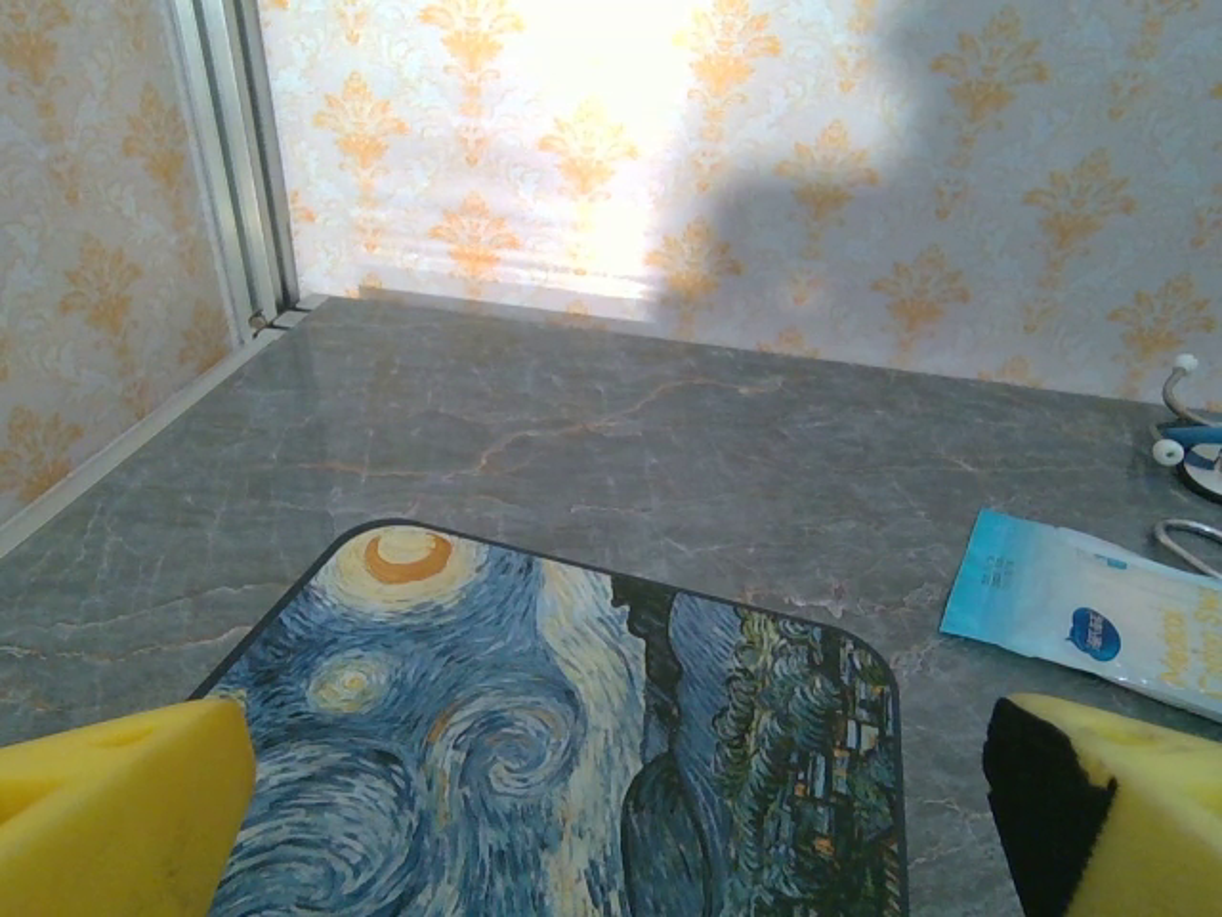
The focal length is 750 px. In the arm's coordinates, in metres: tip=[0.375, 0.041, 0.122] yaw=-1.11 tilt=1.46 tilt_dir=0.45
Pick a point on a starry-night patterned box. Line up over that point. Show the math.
Starry-night patterned box: at (573, 744)
Where the gripper would land: (588, 891)
Error right in the image ≈ -0.004 m
Error up in the image ≈ 0.026 m
Image right, in the arm's axes = (cos(yaw), sin(yaw)) = (cos(-1.11), sin(-1.11)) = (0.445, -0.896)
Image up, in the arm's axes = (-sin(yaw), cos(yaw)) = (0.896, 0.445)
Move = error right · image right + error up · image up = -0.004 · (0.445, -0.896) + 0.026 · (0.896, 0.445) = (0.022, 0.015) m
New position = tip + move = (0.375, 0.041) + (0.022, 0.015) = (0.397, 0.056) m
Length of the move = √(0.022² + 0.015²) = 0.027 m
Lined up already (within 0.02 m)? 0.027 ≥ 0.02, so no
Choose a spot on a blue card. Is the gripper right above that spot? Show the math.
Blue card: at (1098, 621)
Where the gripper would land: (588, 891)
Error right in the image ≈ 0.183 m
Error up in the image ≈ 0.136 m
Image right, in the arm's axes = (cos(yaw), sin(yaw)) = (cos(-1.11), sin(-1.11)) = (0.445, -0.896)
Image up, in the arm's axes = (-sin(yaw), cos(yaw)) = (0.896, 0.445)
Move = error right · image right + error up · image up = 0.183 · (0.445, -0.896) + 0.136 · (0.896, 0.445) = (0.203, -0.103) m
New position = tip + move = (0.375, 0.041) + (0.203, -0.103) = (0.578, -0.062) m
Length of the move = √(0.203² + (-0.103)²) = 0.228 m
Lined up (within 0.02 m)? 0.228 ≥ 0.02, so no
